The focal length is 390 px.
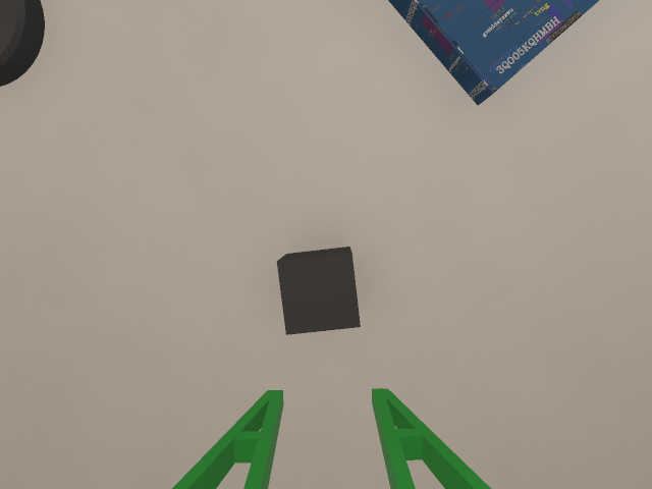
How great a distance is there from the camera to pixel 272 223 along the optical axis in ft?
0.912

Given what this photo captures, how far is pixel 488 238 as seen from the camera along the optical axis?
0.274 metres

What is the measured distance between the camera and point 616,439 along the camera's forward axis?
282mm

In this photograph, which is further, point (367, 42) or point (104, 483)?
point (104, 483)

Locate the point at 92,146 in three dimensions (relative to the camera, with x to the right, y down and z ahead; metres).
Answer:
(-0.166, -0.070, 0.278)

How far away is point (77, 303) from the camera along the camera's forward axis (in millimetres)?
287

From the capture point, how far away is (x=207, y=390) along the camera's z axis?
289 mm

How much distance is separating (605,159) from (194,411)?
0.343m

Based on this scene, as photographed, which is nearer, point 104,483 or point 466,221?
point 466,221

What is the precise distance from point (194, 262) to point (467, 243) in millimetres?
195

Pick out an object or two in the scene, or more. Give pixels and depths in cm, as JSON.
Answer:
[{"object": "block", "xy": [318, 290], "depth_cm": 23.4}]

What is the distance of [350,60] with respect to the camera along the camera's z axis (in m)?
0.268

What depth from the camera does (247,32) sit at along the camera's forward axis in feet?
0.880

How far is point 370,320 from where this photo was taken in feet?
0.922

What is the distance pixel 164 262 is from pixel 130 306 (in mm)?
41

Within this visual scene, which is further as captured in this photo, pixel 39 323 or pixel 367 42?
pixel 39 323

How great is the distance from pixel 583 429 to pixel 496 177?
0.632 feet

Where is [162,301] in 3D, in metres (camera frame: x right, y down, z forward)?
(-0.119, 0.041, 0.285)
